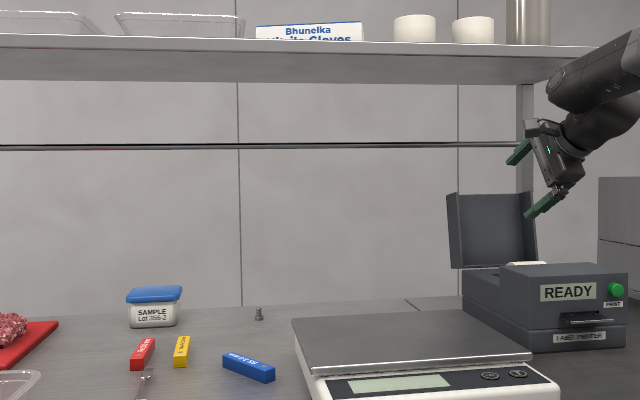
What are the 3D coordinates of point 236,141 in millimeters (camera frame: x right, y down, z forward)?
(-415, -291, 2744)

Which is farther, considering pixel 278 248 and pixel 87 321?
pixel 278 248

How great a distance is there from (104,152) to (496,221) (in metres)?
2.05

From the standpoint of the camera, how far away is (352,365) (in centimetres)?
65.1

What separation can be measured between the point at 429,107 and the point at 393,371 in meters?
2.38

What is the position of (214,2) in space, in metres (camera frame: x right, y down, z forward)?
(-0.515, -0.964, 2.695)

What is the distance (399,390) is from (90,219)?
237.4 cm

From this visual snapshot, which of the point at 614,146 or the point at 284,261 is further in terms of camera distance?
the point at 614,146

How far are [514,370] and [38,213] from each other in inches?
99.00

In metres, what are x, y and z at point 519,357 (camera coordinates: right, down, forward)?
(0.247, 0.195, 0.683)

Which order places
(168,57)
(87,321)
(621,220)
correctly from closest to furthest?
1. (168,57)
2. (87,321)
3. (621,220)

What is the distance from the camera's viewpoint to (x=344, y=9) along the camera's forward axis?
2796mm

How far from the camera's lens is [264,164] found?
2771mm

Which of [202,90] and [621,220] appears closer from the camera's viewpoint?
[621,220]

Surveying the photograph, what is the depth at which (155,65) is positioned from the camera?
40.84 inches

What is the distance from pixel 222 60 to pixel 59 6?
79.13 inches

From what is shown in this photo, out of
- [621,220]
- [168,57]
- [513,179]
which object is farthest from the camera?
[513,179]

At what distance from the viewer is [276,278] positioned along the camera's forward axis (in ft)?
9.21

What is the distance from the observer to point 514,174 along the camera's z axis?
2981mm

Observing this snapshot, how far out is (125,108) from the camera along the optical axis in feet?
8.71

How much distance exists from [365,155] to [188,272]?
3.513 ft

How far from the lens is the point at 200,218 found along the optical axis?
8.973ft

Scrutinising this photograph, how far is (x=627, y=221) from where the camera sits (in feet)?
3.89
